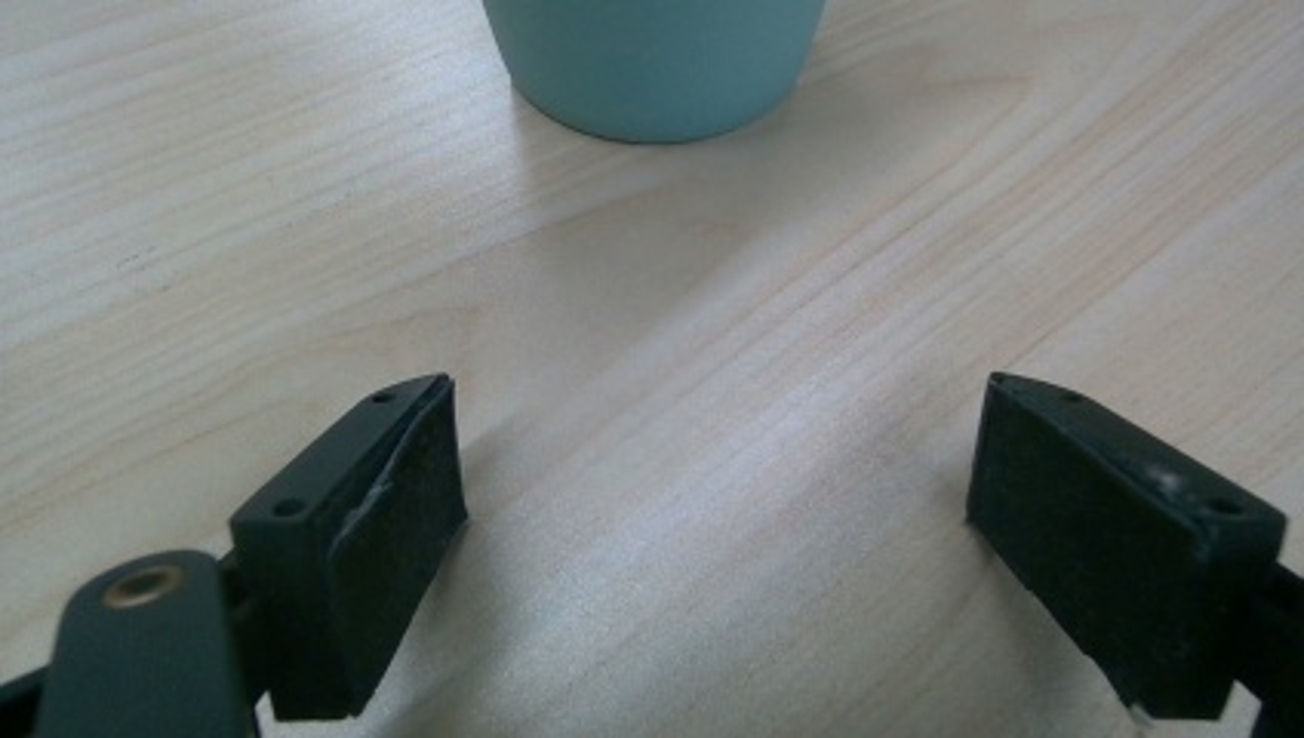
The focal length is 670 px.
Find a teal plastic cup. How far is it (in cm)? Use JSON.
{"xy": [644, 69], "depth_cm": 12.2}
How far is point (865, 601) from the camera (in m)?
0.098
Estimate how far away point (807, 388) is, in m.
0.114
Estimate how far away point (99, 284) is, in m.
0.122
